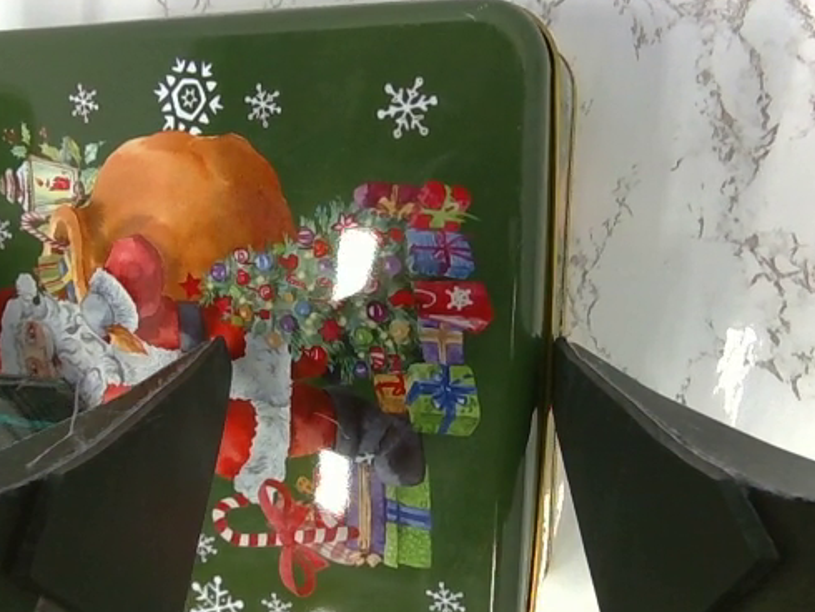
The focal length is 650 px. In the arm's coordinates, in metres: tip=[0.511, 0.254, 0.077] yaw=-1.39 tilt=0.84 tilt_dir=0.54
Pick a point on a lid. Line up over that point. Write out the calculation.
Lid: pixel (315, 188)
Where the gripper would land: (386, 360)
Gap right in the picture ≈ -0.013 m
Gap up in the picture ≈ 0.039 m
Picture right, in the arm's axes = (cos(yaw), sin(yaw)) = (cos(-1.39), sin(-1.39)) = (0.180, -0.984)
Picture up, in the arm's axes = (-sin(yaw), cos(yaw)) = (0.984, 0.180)
Move = gap right × picture right + gap up × picture up = -0.013 × (0.180, -0.984) + 0.039 × (0.984, 0.180) = (0.036, 0.020) m
Target = tip + move = (0.511, 0.254) + (0.036, 0.020) = (0.547, 0.274) m
Distance to move = √(0.036² + 0.020²) = 0.041 m
Lined up to begin with (within 0.02 m)? 0.041 ≥ 0.02, so no
